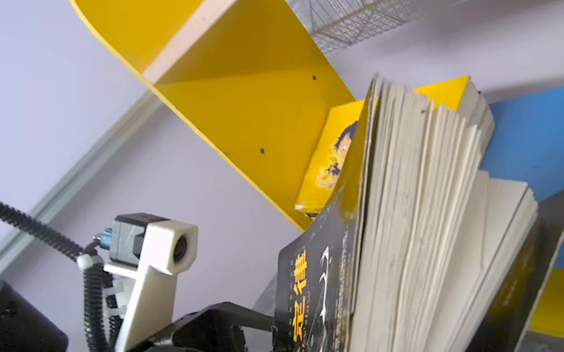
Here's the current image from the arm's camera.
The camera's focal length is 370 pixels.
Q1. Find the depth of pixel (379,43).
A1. about 68.9cm

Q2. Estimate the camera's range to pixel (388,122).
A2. about 10.3cm

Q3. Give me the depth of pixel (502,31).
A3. about 50.0cm

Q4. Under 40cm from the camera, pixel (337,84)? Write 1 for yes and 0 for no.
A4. 0

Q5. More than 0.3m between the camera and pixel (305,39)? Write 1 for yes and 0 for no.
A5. 1

